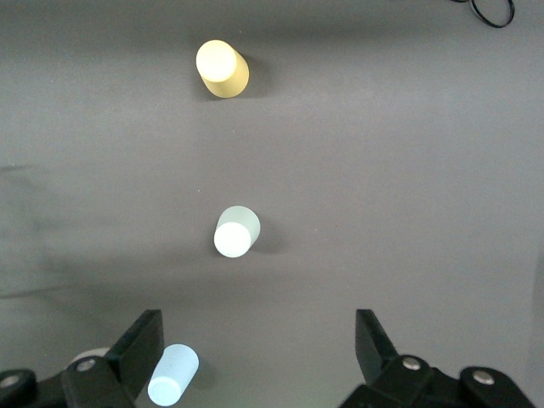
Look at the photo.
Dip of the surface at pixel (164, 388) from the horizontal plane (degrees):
1°
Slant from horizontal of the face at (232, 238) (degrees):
1°
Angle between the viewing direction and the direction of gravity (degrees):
10°
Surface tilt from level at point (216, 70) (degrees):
4°
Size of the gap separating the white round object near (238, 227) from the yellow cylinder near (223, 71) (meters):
0.179 metres
